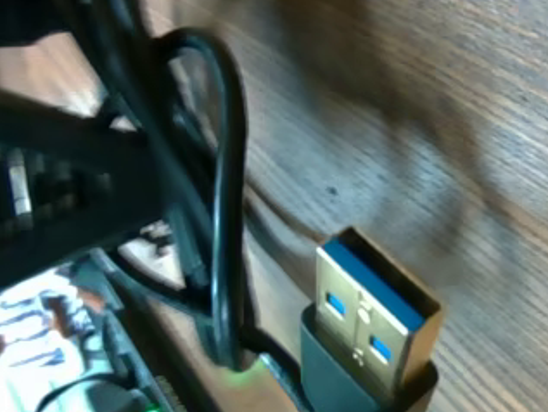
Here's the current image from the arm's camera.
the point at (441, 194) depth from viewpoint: 127 mm.
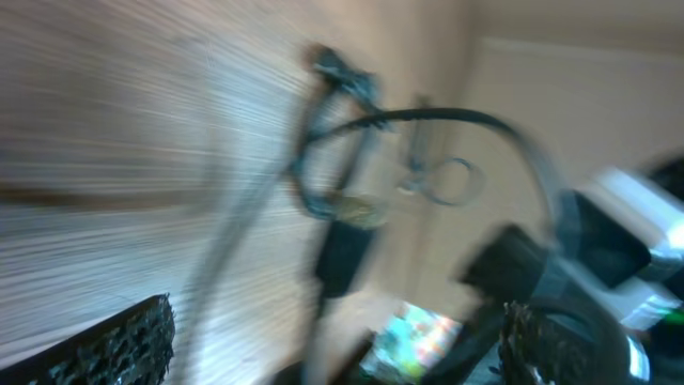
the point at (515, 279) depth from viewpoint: 177 mm.
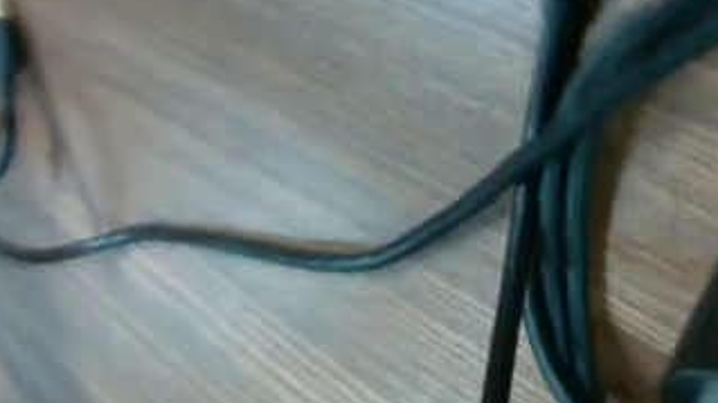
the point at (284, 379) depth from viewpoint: 243 mm.
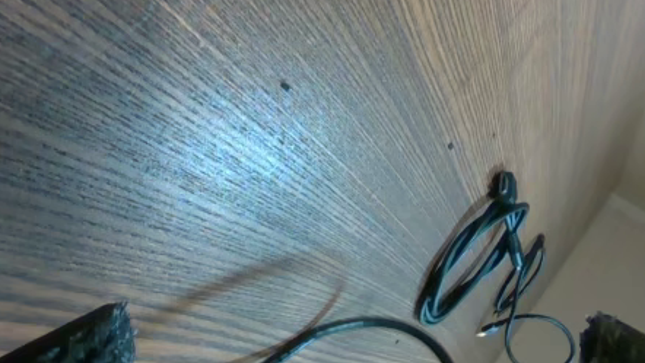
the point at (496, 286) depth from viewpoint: 549 mm.
